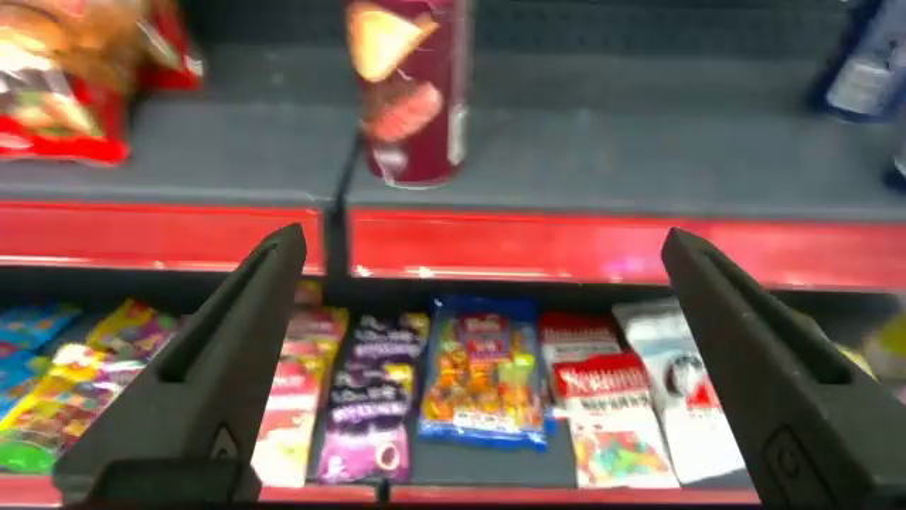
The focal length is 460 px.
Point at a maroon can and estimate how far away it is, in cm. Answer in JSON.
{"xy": [411, 34], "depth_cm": 23.4}
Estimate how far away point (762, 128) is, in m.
0.37
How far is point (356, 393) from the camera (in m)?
0.63
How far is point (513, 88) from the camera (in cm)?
42.3
